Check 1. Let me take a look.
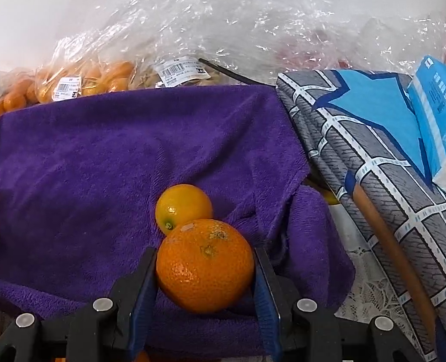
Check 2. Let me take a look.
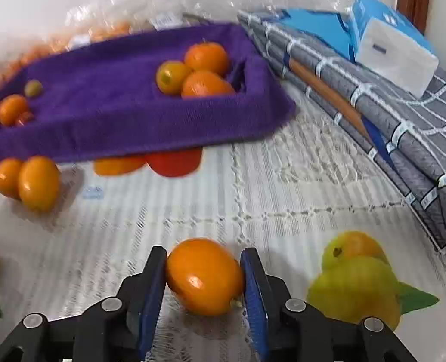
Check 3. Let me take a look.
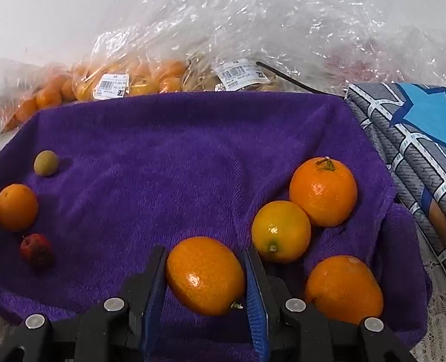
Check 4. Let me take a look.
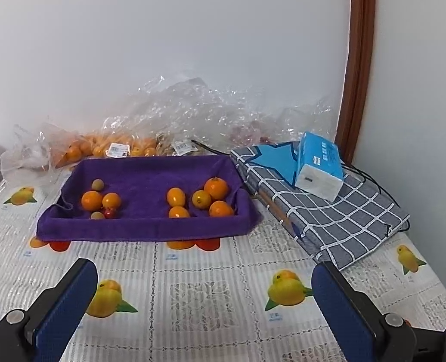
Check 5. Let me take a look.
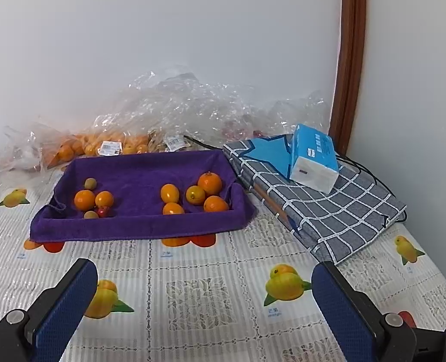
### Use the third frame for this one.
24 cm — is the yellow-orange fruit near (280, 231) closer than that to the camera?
Yes.

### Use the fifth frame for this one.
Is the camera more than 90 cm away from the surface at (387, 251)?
No.

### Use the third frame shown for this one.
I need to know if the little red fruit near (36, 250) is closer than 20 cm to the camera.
Yes.

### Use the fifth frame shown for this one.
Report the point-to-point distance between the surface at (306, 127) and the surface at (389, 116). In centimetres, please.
Best guess: 24.6 cm.

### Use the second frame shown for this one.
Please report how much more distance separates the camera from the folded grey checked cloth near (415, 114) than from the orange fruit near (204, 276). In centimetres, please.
Around 8.4 cm deeper.

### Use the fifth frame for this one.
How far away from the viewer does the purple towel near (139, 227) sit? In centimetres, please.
That's 37.6 cm.

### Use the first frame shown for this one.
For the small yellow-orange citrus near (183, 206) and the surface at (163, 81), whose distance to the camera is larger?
That's the surface at (163, 81).

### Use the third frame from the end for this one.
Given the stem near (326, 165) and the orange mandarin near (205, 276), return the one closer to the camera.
The orange mandarin is closest.

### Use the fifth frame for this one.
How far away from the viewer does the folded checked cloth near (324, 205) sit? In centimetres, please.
Roughly 45.1 cm from the viewpoint.

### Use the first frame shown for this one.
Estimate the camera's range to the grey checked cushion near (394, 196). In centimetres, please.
12.5 cm.

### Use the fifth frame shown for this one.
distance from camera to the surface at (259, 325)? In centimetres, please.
27.7 cm or so.

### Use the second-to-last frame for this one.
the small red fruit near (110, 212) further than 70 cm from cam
No.

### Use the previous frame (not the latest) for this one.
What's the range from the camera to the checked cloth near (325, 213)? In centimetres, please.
Estimated at 44.9 cm.

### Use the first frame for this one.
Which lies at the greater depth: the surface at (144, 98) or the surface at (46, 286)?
I'd go with the surface at (144, 98).

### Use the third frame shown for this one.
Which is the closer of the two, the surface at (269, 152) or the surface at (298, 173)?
Should be the surface at (298, 173).

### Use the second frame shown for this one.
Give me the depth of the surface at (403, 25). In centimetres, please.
Around 19.2 cm.

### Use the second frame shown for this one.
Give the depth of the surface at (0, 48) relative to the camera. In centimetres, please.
I'd say 29.6 cm.

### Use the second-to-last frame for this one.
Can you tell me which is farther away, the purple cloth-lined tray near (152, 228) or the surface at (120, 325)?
The purple cloth-lined tray near (152, 228) lies farther out.

